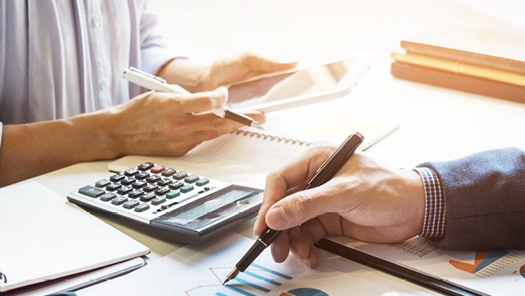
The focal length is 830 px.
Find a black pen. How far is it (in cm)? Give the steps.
Position in the image: (313, 183)
Edge pixels: (225, 284), (361, 134)
Size in pixels = sqrt((361 - 225)^2 + (284 - 134)^2) = 202 px
Physical size: about 14.4 cm
Distance from the camera = focal length * physical size / size in pixels = 830 * 14.4 / 202 = 59.2 cm
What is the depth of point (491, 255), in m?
0.576
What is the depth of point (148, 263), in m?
0.581
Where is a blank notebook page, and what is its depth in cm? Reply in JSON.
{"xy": [33, 233], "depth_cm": 60.9}
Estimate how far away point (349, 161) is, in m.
0.597
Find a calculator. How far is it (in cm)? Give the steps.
Position in the image: (170, 201)
Edge pixels: (66, 195), (257, 210)
Size in pixels = sqrt((257 - 66)^2 + (210 - 195)^2) = 192 px
Physical size: about 14.6 cm
Distance from the camera = focal length * physical size / size in pixels = 830 * 14.6 / 192 = 63.1 cm
